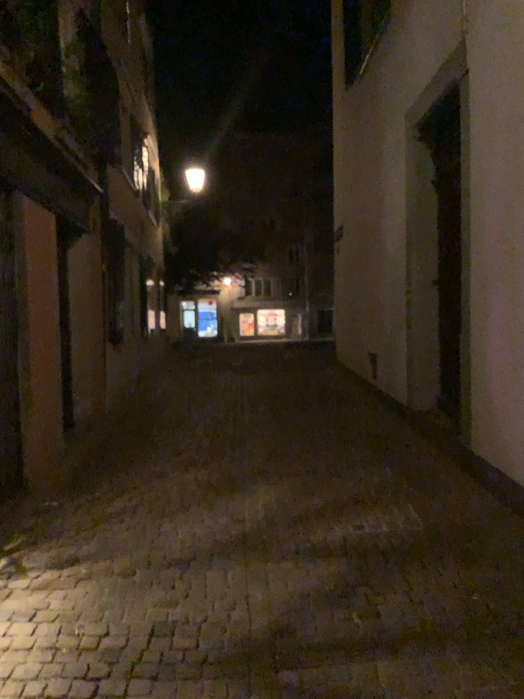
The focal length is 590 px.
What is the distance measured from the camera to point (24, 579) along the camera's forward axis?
2877 millimetres

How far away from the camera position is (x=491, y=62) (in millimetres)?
3824

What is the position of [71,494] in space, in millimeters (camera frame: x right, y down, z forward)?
(-1310, 1051, 4055)

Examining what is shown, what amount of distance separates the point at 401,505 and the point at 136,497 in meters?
1.77

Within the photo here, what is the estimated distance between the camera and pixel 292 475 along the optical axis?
4.47 m

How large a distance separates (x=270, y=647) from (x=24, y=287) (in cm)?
290

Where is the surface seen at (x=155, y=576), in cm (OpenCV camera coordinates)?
(-53, 117, 293)

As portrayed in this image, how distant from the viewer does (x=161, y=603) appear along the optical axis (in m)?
2.68

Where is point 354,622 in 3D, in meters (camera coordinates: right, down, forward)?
(0.40, 1.19, 2.49)

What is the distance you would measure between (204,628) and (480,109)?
358 cm

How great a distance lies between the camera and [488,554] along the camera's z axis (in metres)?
3.05

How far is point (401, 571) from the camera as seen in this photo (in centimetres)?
291

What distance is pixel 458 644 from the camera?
7.60 ft

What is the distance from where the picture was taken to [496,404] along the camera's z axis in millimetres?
3889

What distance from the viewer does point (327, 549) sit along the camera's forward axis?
10.6ft

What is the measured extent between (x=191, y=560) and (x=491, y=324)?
8.18ft

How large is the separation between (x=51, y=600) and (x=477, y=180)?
3.66 meters

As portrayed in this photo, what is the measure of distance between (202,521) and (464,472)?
1.96 metres
